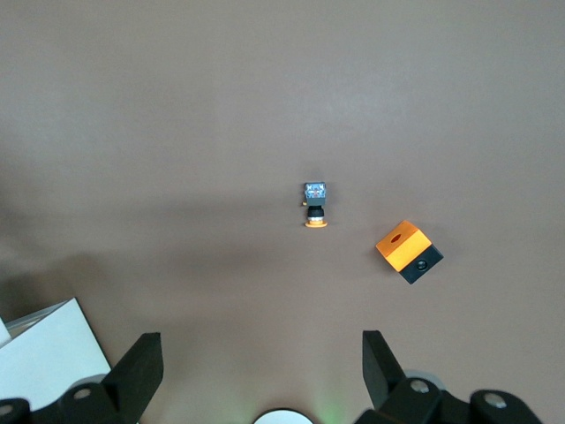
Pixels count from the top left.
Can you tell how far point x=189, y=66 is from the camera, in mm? 568 mm
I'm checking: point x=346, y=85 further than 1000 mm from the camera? no
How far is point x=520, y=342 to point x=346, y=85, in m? 0.590 m
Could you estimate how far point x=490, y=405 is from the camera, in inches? 3.6 in
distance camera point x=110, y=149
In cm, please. 60.0 cm
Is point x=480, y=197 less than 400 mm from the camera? no
